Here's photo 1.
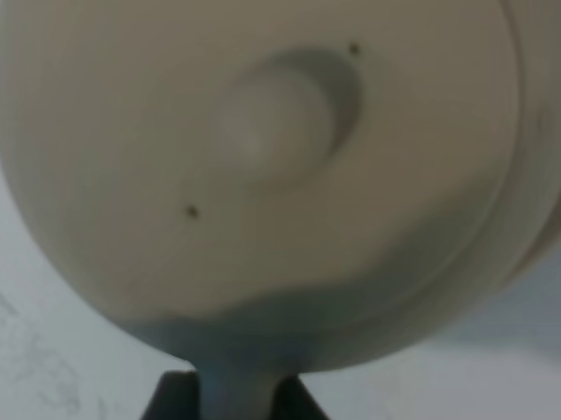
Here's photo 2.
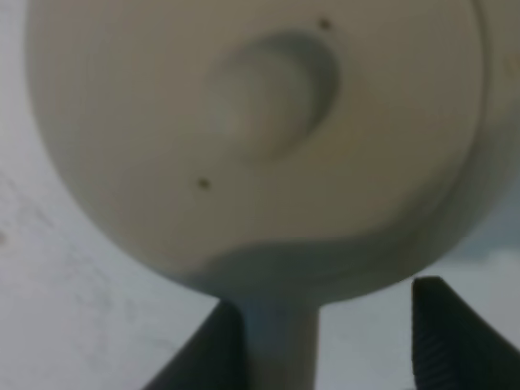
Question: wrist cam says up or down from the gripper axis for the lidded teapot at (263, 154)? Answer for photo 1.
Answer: up

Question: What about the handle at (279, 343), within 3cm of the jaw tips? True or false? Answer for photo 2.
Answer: true

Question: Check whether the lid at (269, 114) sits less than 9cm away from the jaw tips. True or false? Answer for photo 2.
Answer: true

